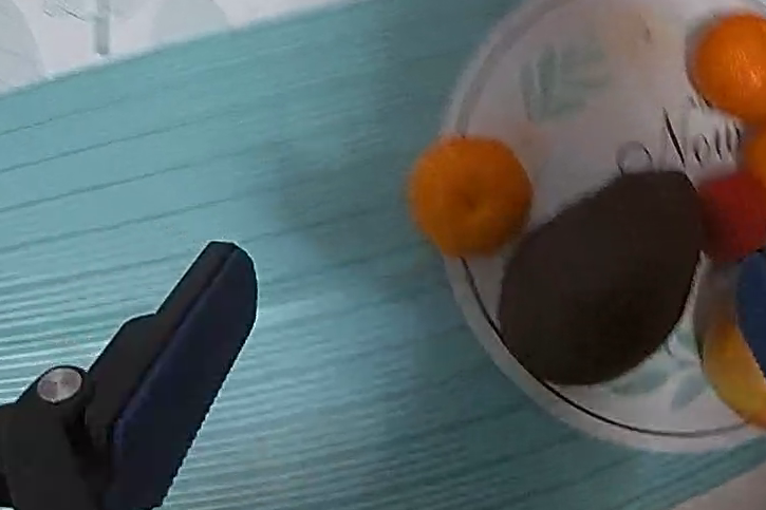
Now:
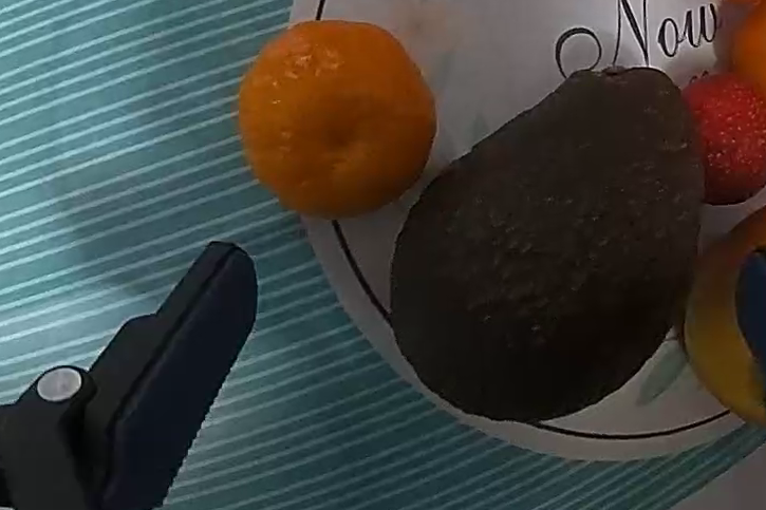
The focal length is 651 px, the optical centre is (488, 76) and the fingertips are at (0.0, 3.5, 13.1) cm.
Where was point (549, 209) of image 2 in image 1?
[593, 244]
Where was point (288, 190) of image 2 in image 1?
[436, 236]
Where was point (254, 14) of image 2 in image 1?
[417, 127]
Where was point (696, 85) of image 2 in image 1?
[713, 180]
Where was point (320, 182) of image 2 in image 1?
[455, 231]
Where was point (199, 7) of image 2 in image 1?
[379, 121]
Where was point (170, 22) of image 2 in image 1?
[359, 129]
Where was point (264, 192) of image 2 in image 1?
[421, 239]
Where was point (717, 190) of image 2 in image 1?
[724, 250]
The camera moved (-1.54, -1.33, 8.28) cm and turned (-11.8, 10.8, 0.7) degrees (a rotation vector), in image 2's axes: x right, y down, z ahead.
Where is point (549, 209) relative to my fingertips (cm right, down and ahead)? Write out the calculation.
Match in image 1: (593, 244)
Lens distortion: small
With the camera's turn undone = (593, 244) rotated by (11.8, -10.8, -0.7) degrees = (469, 104)
Shift in y = 104 - 209 = -105 px
Pixels from centre = 104 - 76 = 28 px
Depth = (focal length * move down - pixels from centre * move ahead) / shift = (651 * (-1.33) - 28 * 8.28) / (-105) = (-865.83 - 231.84) / (-105) = -1097.67 / (-105) = 10.5 cm
Right of the camera = (x - centre x) * depth / focal length = (549 - 488) * 10.5 / 651 = 1.0 cm
Down from the camera = (y - centre y) * depth / focal length = (209 - 76) * 10.5 / 651 = 2.1 cm
Offset = (right, down, depth) - fingertips = (1.0, 2.1, 10.5) - (0.0, 3.5, 13.1) = (1.0, -1.4, -2.6) cm
Would closing now pinch that exact spot? no
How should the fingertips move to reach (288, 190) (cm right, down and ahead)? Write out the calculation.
Match in image 1: (436, 236)
Lens distortion: small
With the camera's turn undone = (436, 236) rotated by (11.8, -10.8, -0.7) degrees = (313, 103)
Shift in y = 103 - 190 = -87 px
Pixels from centre = 103 - 76 = 27 px
Depth = (focal length * move down - pixels from centre * move ahead) / shift = (651 * (-1.33) - 27 * 8.28) / (-87) = (-865.83 - 223.56) / (-87) = -1089.39 / (-87) = 12.5 cm
Right of the camera: about -4.0 cm
Down from the camera: about 2.3 cm
Offset = (right, down, depth) - fingertips = (-4.0, 2.3, 12.5) - (0.0, 3.5, 13.1) = (-4.0, -1.2, -0.6) cm
Would closing now pinch that exact spot? maybe
